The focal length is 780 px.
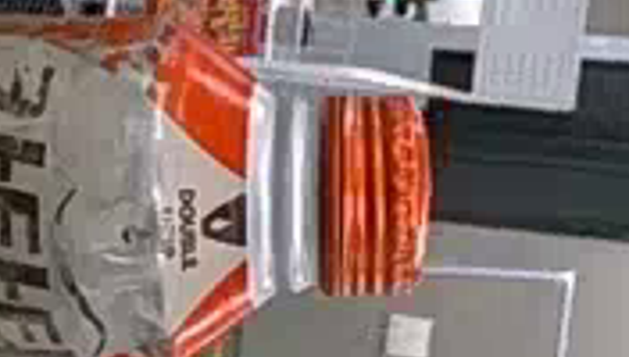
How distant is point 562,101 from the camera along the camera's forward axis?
1.445 meters

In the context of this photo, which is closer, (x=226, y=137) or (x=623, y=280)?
(x=226, y=137)

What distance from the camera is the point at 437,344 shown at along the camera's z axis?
7.415 ft

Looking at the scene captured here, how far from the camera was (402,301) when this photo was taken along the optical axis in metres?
2.273

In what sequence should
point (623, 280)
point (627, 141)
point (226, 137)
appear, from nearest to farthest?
1. point (226, 137)
2. point (627, 141)
3. point (623, 280)

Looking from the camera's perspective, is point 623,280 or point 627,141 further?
point 623,280

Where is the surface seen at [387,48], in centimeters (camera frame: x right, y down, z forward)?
(21.1, -37.2, 221.4)

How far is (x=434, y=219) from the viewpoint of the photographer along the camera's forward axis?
1.605 m

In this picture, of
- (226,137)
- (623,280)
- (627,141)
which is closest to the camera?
(226,137)

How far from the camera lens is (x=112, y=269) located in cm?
12.5

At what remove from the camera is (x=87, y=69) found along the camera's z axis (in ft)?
0.412

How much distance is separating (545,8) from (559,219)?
1.355 feet

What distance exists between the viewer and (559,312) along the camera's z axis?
2190 millimetres

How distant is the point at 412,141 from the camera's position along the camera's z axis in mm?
142

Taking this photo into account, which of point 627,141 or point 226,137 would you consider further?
point 627,141

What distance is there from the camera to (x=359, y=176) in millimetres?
138

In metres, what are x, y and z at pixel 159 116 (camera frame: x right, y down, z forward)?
(-0.024, -0.010, 0.122)

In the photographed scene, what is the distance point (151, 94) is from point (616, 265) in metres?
2.232

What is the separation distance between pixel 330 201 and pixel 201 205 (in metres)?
0.025

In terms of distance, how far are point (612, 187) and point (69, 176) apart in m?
1.478

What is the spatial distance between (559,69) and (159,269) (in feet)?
4.659

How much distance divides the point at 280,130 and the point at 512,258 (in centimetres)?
217.0

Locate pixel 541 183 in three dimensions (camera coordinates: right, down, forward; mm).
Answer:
(442, 11, 1490)
